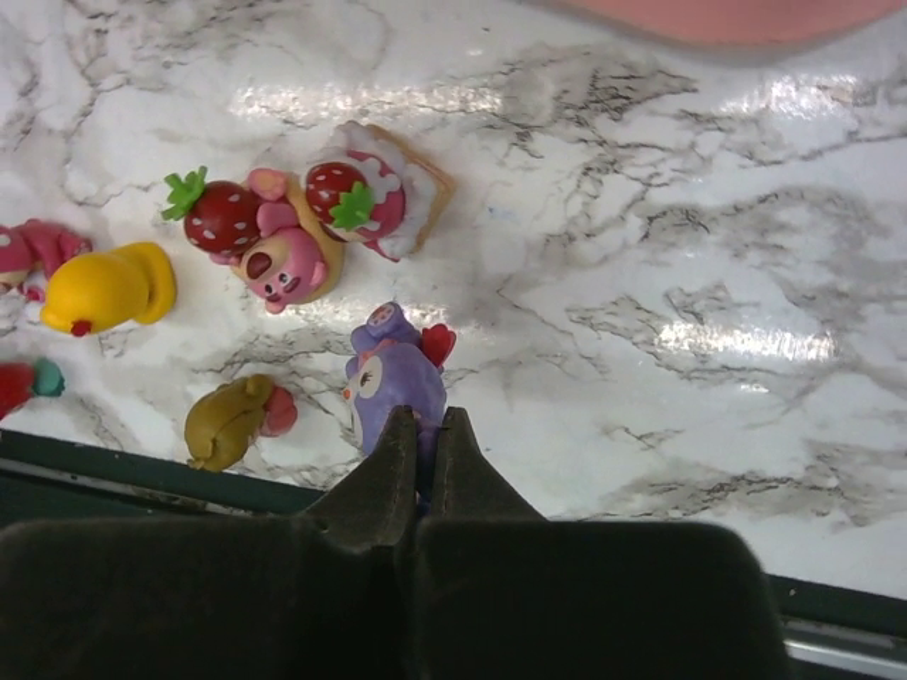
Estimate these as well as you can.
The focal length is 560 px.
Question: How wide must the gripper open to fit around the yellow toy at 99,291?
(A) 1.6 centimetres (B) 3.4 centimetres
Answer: (B)

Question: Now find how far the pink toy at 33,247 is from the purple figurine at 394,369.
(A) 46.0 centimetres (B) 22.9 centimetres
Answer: (B)

